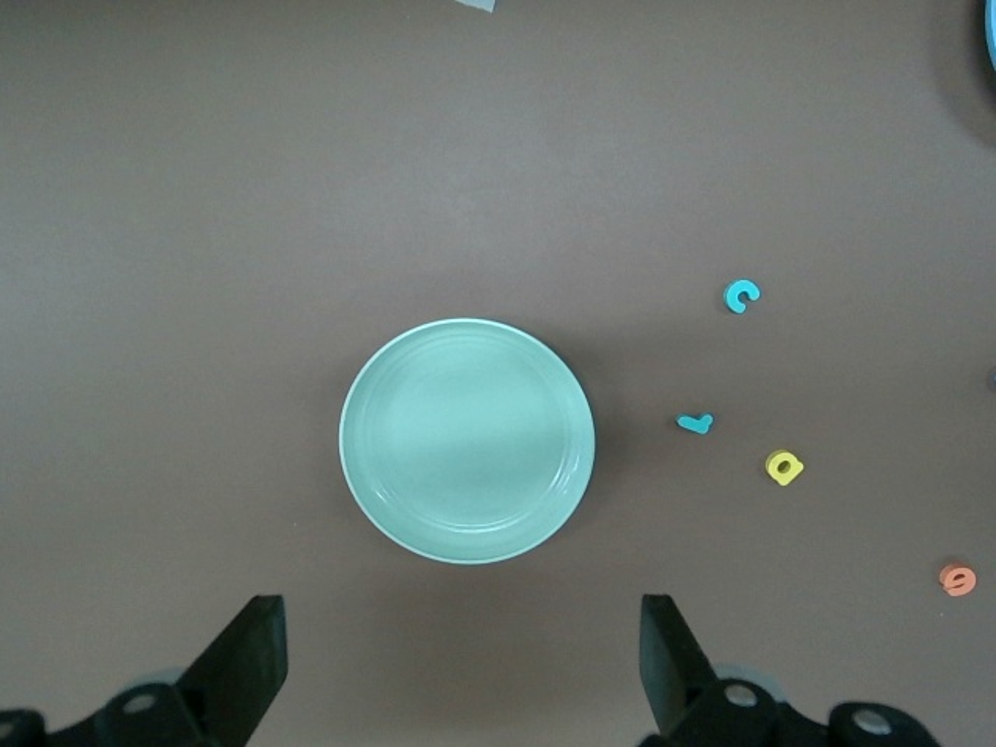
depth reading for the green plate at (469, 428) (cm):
48.6
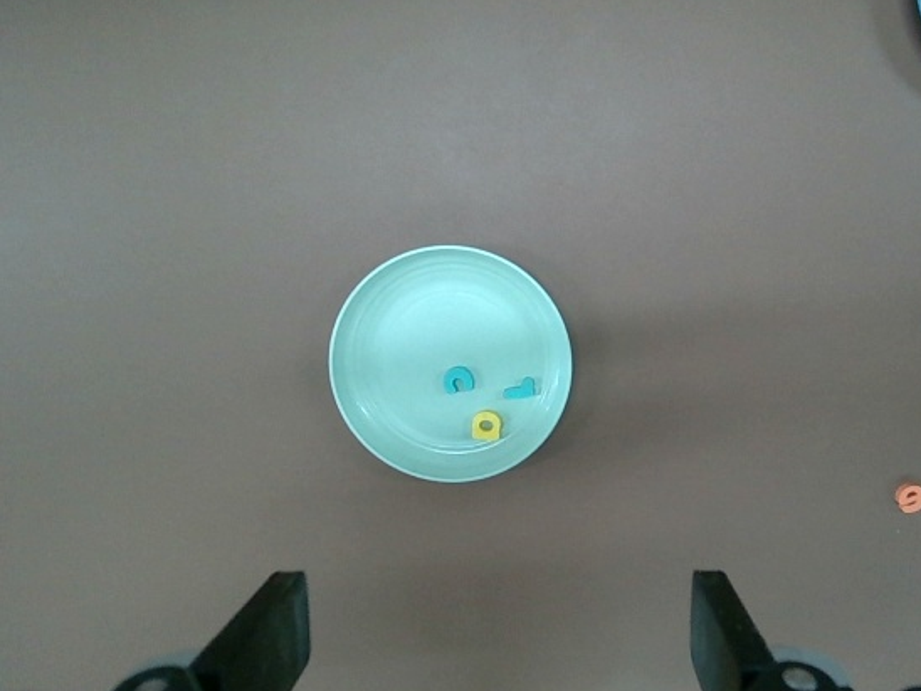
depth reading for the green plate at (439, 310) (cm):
54.5
